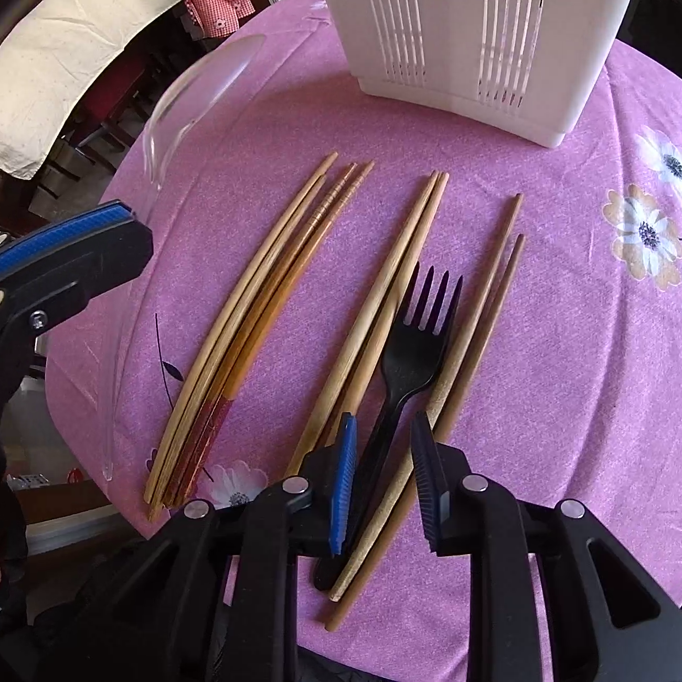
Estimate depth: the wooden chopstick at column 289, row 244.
Around 157 mm.
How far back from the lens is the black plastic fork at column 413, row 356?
Estimated at 139 mm.
